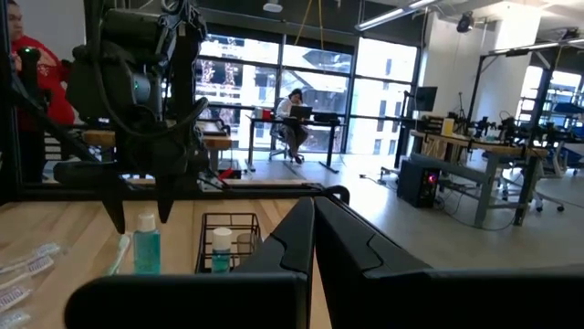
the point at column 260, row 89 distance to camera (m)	4.46
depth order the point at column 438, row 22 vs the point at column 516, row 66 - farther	point at column 438, row 22
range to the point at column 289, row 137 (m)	4.14
